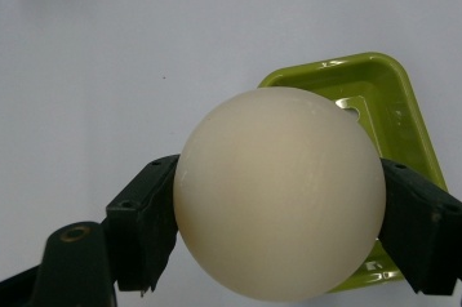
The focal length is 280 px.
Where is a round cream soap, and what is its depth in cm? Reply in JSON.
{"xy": [279, 182], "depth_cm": 7.2}
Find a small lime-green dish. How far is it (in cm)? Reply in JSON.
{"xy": [361, 80], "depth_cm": 18.3}
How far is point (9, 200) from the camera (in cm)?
20.3
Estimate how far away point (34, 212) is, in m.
0.200
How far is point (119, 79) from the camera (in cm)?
22.1
